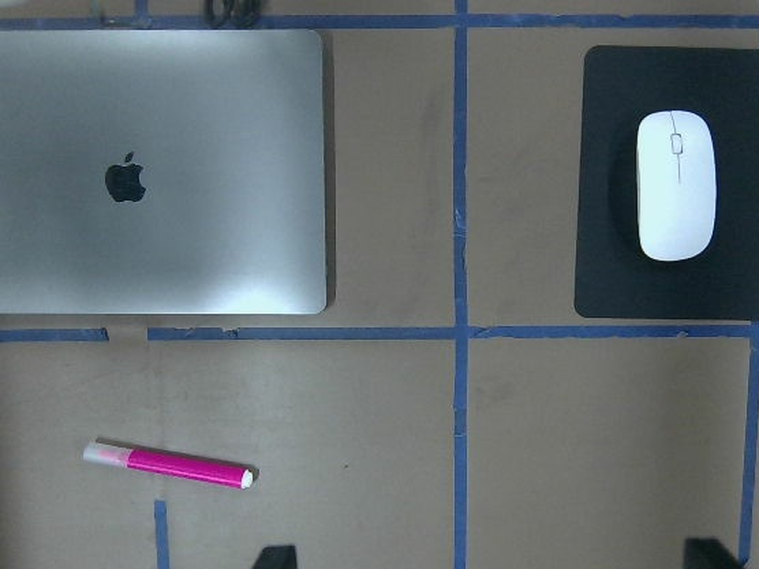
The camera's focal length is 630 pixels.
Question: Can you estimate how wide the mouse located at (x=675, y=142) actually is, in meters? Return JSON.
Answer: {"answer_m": 0.06}

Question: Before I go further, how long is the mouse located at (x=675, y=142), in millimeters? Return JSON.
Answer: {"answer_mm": 111}

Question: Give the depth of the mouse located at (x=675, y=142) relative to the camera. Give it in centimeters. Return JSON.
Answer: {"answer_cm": 46}

